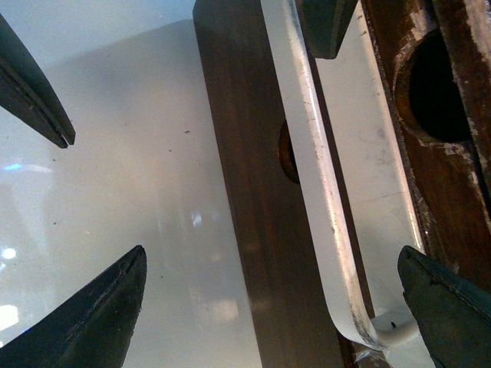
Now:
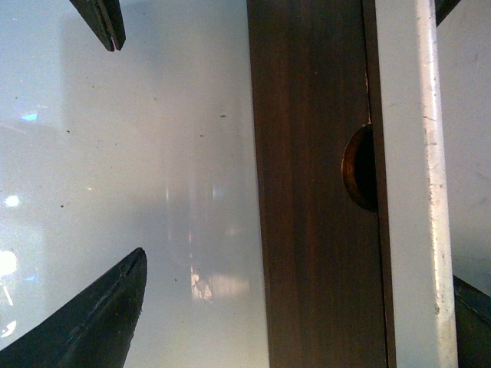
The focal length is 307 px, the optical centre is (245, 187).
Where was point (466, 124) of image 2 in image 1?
[346, 105]
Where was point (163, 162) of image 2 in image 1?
[139, 177]
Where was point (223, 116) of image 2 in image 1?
[187, 131]
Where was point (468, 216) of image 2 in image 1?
[359, 171]
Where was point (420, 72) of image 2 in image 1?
[297, 72]
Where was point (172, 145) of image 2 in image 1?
[145, 162]
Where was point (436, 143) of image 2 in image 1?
[315, 118]
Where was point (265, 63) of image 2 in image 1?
[216, 82]
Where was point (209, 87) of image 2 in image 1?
[171, 109]
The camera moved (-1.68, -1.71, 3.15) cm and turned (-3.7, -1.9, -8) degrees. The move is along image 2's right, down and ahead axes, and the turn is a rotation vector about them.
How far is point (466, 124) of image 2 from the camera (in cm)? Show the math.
In image 1: (346, 105)
Lens distortion: small
With the camera's turn undone = (346, 105) rotated by (3.7, 1.9, 8) degrees = (372, 98)
Shift in x = 372 − 466 = -94 px
Pixels from centre = 372 − 245 = 127 px
Depth = (focal length × move right − pixels from centre × move ahead) ÷ shift = (307 × (-1.68) − 127 × 3.15) ÷ (-94) = (-515.76 − 400.05) ÷ (-94) = -915.81 ÷ (-94) = 9.7 cm
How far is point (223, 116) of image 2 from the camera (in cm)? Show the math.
In image 1: (187, 131)
Lens distortion: small
With the camera's turn undone = (187, 131) rotated by (3.7, 1.9, 8) degrees = (206, 104)
Shift in x = 206 − 223 = -17 px
Pixels from centre = 206 − 245 = -39 px
Depth = (focal length × move right − pixels from centre × move ahead) ÷ shift = (307 × (-1.68) − (-39) × 3.15) ÷ (-17) = (-515.76 − (-122.85)) ÷ (-17) = -392.91 ÷ (-17) = 23.1 cm
